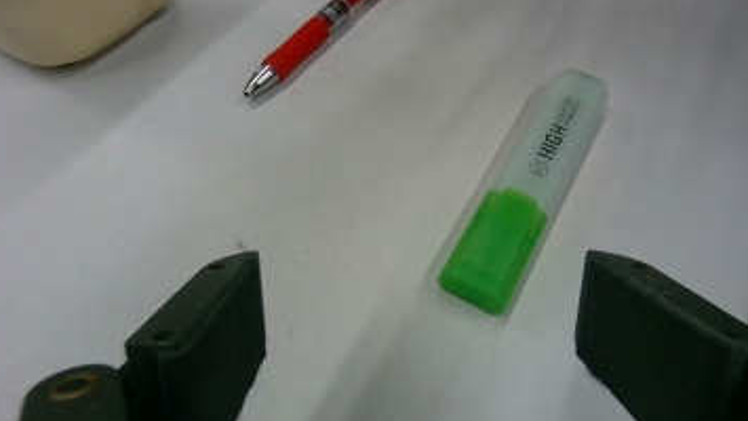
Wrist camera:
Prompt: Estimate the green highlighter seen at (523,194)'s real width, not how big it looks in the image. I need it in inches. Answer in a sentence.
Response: To fit around the green highlighter seen at (523,194), the fingers should spread 1.0 in.

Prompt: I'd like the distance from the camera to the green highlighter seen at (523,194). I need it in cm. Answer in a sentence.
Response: Looking through the camera, the green highlighter seen at (523,194) is about 16.3 cm away.

